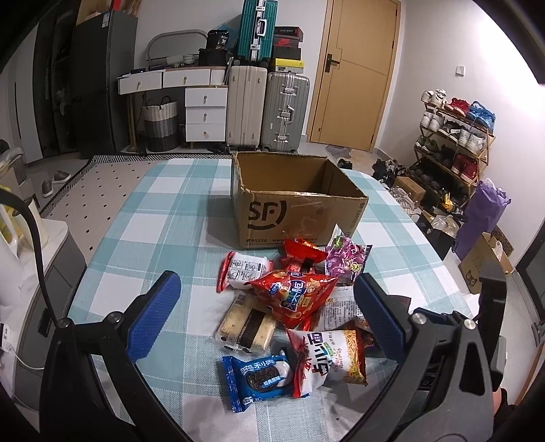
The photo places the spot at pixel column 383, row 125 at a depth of 2.17 metres.
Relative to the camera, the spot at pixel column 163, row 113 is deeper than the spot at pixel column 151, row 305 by 1.41 metres.
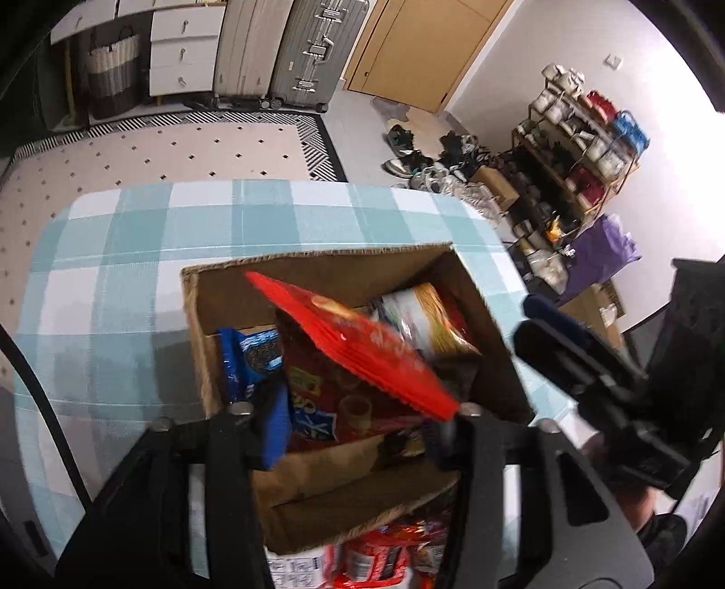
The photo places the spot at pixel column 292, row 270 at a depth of 0.17 metres.
